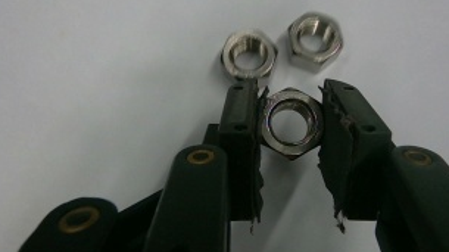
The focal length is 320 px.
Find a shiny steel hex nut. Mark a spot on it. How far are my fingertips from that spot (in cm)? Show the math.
Where the fingertips would meet: pixel (287, 117), depth ≈ 11.4 cm
Shiny steel hex nut: pixel (248, 40), depth ≈ 12.9 cm
Ahead = object depth - fingertip depth = 12.9 - 11.4 = 1.5 cm
Right of the fingertips ≈ -1.5 cm
Down from the fingertips ≈ -3.0 cm
Total distance = √(ahead² + right² + down²) = √(1.5² + (-1.5)² + (-3.0)²) = 3.7 cm
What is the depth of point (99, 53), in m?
0.139
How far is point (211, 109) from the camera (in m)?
0.131
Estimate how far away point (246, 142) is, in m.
0.075
